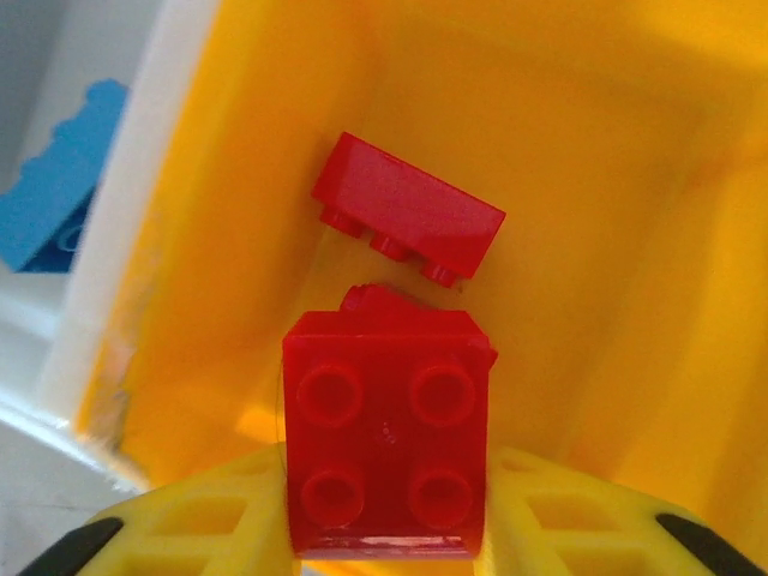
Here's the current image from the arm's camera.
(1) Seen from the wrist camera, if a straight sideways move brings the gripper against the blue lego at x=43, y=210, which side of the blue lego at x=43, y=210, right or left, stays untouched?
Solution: Left.
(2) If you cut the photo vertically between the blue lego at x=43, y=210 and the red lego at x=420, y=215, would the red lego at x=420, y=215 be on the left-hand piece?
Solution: No.
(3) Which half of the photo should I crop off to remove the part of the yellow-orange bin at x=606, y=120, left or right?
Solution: Right.
